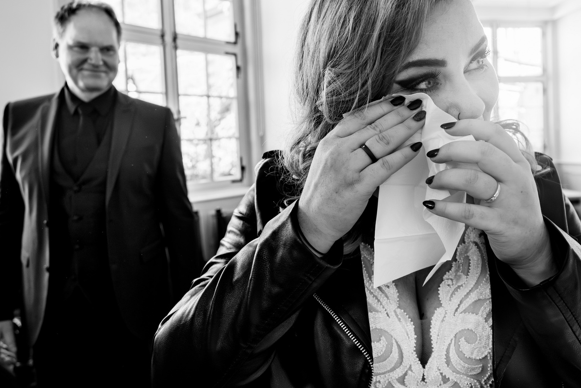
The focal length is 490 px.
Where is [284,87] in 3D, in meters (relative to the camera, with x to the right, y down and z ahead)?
(-0.06, -1.00, 4.69)

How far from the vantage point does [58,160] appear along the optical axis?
1938 mm

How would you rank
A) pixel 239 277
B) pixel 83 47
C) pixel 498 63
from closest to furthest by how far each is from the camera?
pixel 239 277, pixel 83 47, pixel 498 63

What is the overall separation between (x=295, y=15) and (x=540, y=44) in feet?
17.4

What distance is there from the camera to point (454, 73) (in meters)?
0.68

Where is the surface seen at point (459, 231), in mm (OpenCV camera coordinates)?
(236, 52, 681)

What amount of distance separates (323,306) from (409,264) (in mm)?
150

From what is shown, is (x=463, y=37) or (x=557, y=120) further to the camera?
(x=557, y=120)

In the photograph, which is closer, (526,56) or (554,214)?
(554,214)

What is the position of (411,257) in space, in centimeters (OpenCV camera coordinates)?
(17, 9, 70)

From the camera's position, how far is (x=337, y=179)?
59cm

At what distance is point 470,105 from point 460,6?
16cm

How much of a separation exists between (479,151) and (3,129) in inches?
79.1

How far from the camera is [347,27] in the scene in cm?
73

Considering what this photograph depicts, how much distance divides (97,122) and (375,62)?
64.3 inches

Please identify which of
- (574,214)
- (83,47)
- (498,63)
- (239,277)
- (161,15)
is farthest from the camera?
(498,63)

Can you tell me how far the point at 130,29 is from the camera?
12.7 ft

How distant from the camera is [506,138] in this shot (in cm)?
59

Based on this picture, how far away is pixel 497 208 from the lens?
1.85 feet

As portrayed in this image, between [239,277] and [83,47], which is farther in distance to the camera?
[83,47]

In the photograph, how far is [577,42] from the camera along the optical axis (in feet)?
23.7

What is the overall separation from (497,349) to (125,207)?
61.4 inches

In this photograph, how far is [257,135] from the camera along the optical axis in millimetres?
4940
